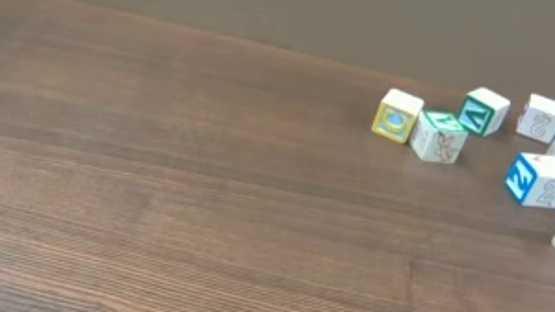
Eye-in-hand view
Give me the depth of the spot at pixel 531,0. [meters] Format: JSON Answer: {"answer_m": 0.58}
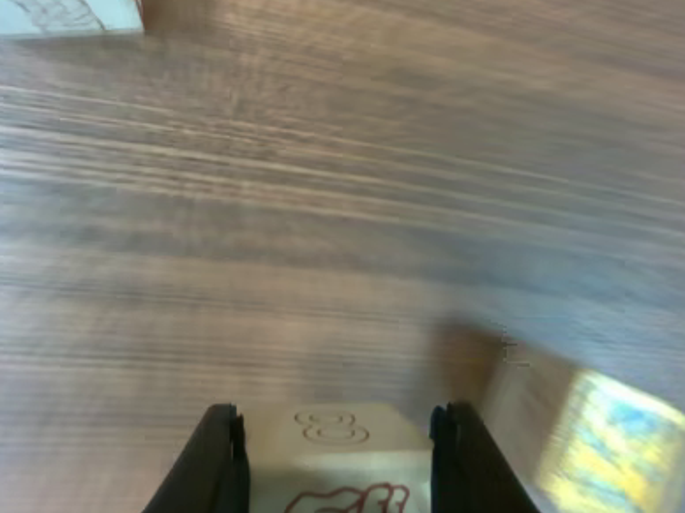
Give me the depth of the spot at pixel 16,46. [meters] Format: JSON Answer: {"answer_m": 0.12}
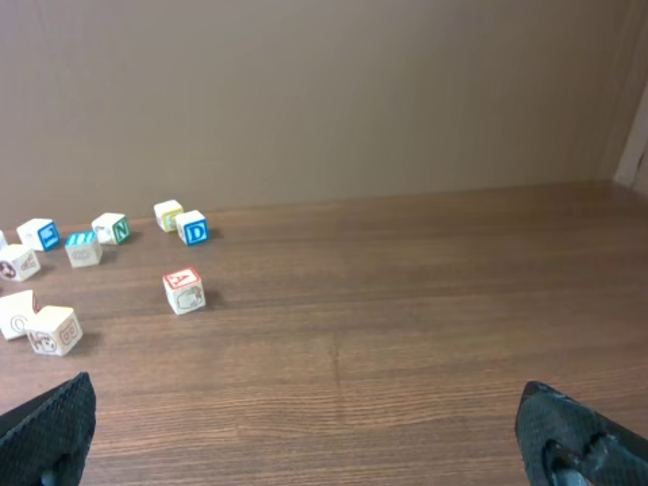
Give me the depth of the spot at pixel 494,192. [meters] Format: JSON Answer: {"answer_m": 0.65}
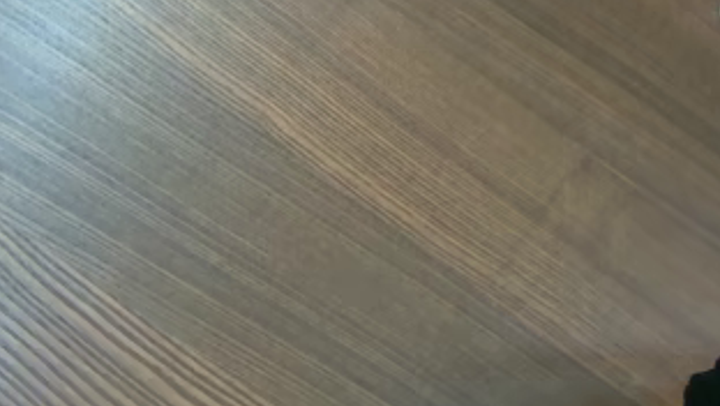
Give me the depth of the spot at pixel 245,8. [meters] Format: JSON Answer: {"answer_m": 0.41}
